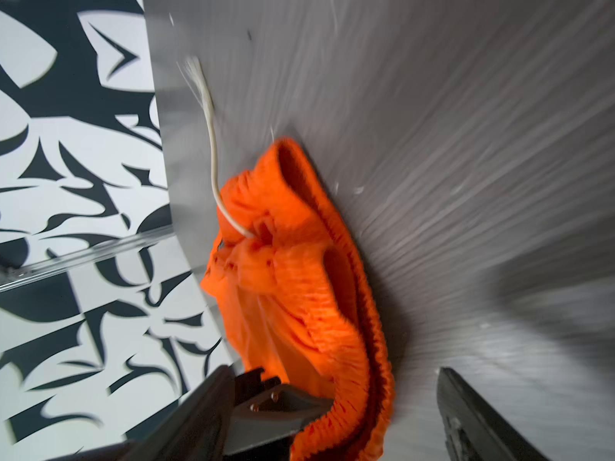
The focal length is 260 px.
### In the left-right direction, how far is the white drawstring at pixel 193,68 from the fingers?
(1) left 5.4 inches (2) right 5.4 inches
1

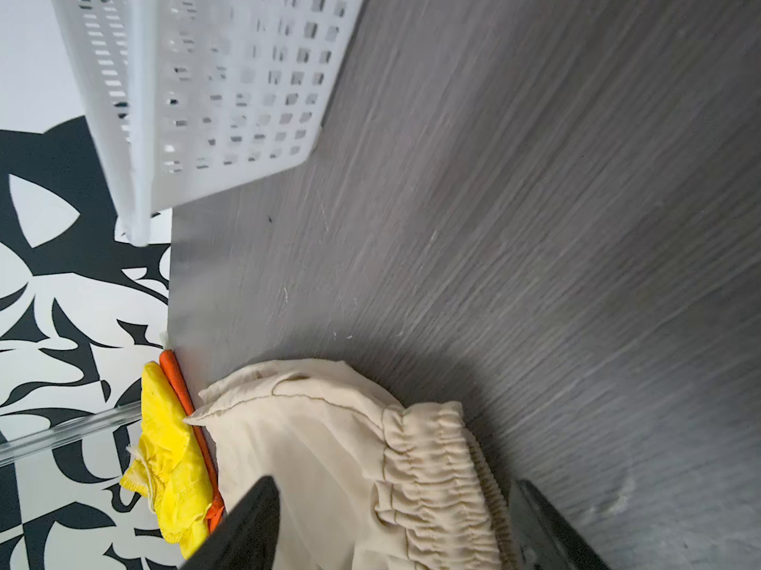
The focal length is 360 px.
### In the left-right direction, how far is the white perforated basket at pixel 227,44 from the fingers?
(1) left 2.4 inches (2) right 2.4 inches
1

